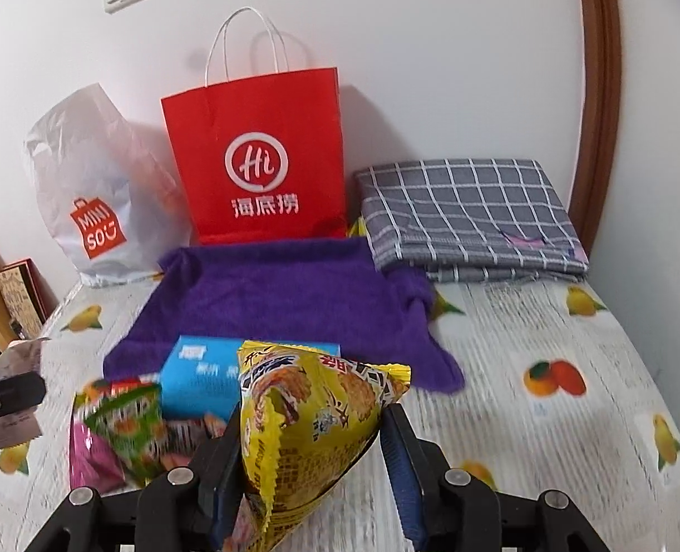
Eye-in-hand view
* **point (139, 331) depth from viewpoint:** 13.7 inches.
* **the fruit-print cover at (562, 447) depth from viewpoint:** 9.3 inches.
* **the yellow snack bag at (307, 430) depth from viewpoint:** 2.8 inches.
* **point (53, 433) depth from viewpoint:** 10.0 inches.
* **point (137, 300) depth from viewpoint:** 17.7 inches.
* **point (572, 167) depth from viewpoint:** 21.2 inches.
